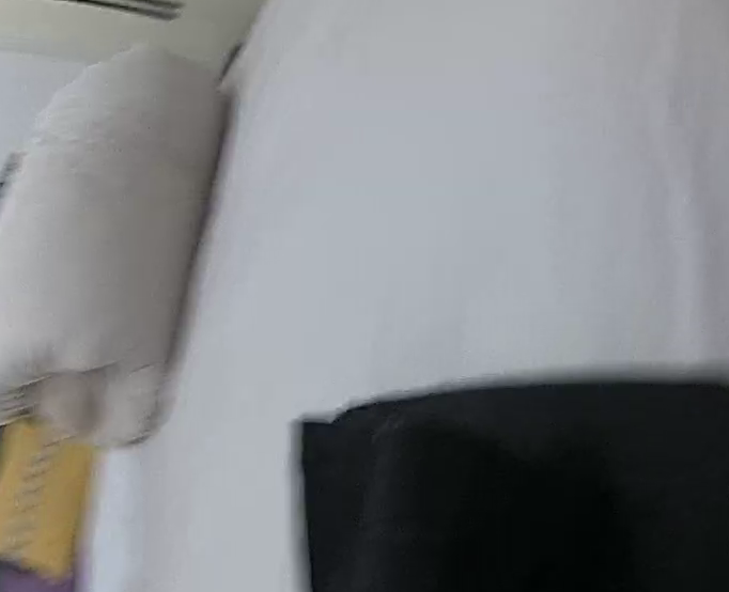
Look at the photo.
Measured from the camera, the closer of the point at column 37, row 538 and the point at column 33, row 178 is the point at column 33, row 178.
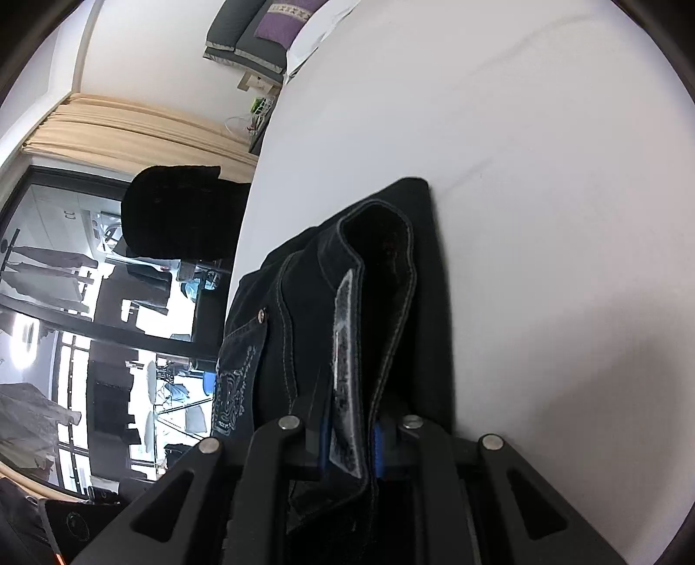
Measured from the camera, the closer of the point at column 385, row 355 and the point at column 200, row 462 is the point at column 200, row 462.
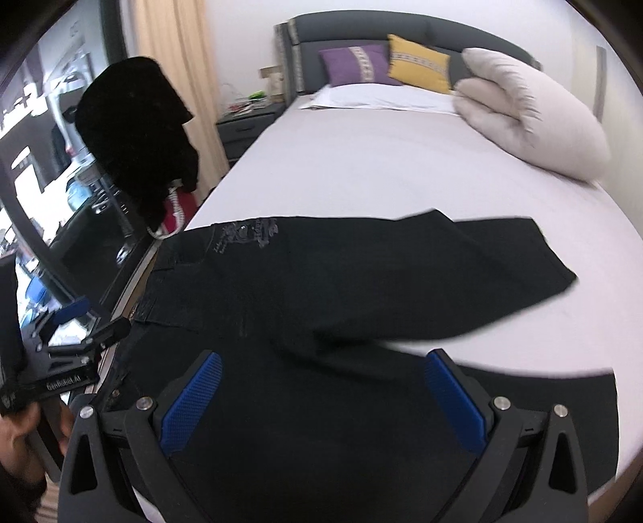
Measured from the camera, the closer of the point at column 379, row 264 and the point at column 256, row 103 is the point at column 379, row 264.
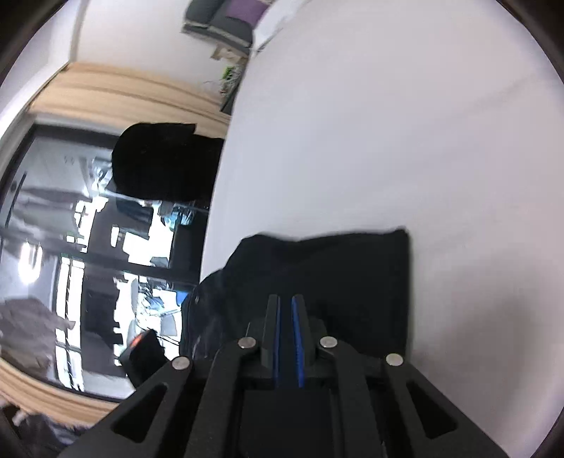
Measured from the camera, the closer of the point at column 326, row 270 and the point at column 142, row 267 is the point at column 326, row 270.
